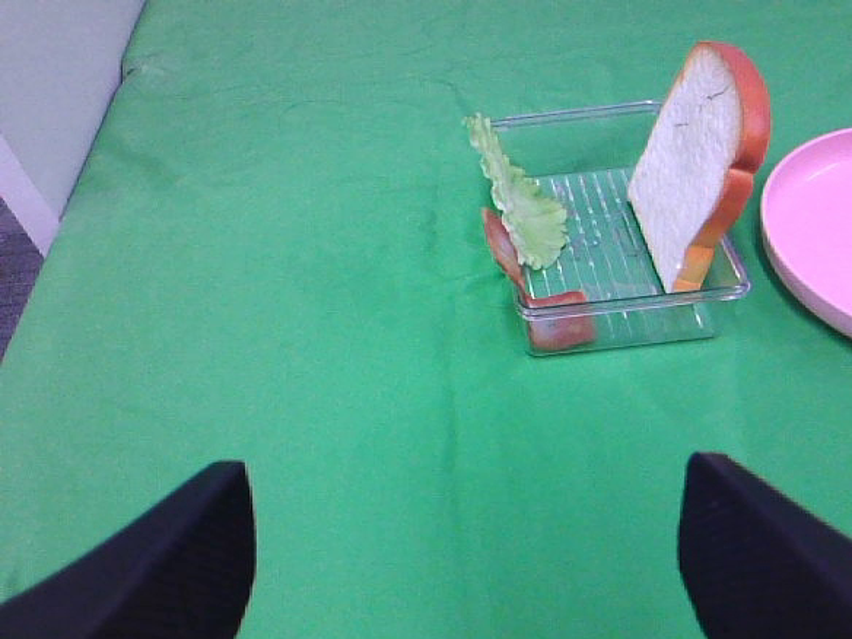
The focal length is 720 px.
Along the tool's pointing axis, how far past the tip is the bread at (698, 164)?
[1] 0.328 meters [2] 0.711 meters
1
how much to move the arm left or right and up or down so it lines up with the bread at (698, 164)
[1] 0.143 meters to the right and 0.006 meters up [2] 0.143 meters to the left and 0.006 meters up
1
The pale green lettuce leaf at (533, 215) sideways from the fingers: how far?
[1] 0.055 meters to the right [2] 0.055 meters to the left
1
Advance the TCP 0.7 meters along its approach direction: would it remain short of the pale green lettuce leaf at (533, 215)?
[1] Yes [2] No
2
